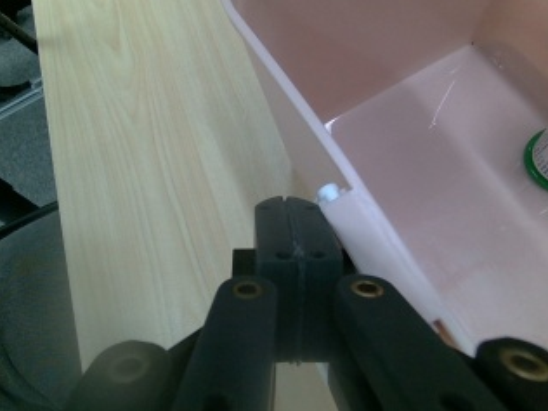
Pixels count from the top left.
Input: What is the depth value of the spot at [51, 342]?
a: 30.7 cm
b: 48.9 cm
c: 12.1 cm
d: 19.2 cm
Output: a: 30.7 cm
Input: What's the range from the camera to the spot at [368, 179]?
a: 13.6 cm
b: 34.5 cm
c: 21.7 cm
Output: c: 21.7 cm
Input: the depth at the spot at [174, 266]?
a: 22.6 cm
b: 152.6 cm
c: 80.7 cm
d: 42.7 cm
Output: a: 22.6 cm
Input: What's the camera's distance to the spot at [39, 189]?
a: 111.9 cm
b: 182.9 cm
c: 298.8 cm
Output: a: 111.9 cm
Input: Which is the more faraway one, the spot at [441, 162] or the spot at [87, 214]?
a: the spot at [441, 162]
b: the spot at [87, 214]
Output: b: the spot at [87, 214]
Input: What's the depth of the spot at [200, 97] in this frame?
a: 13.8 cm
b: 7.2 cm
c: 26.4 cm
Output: c: 26.4 cm
